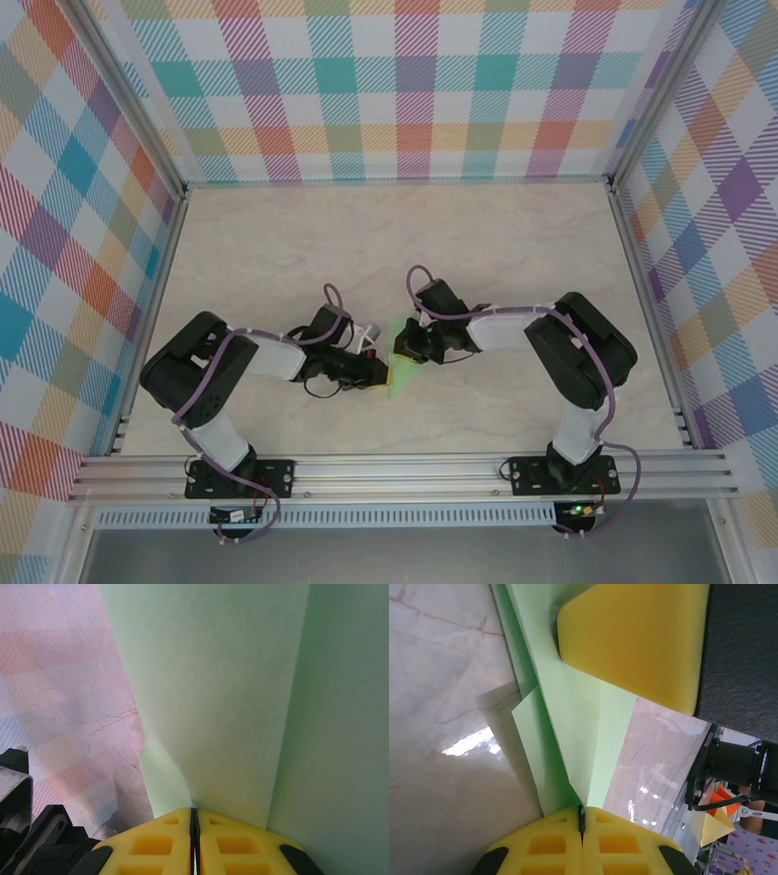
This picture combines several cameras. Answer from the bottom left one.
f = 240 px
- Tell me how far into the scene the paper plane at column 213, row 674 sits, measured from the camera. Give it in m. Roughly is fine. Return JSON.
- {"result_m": 0.06}
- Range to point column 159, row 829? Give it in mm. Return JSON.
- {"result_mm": 71}
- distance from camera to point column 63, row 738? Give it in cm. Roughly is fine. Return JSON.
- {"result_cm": 17}
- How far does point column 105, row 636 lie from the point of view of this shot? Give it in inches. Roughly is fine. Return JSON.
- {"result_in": 3}
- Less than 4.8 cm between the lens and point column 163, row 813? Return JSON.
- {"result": false}
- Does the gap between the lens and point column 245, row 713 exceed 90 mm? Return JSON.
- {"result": false}
